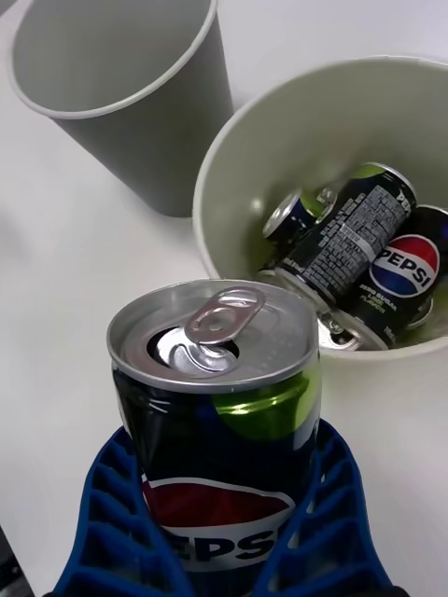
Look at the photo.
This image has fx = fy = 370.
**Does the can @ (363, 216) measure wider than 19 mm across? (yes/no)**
yes

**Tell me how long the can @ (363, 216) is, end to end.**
106 mm

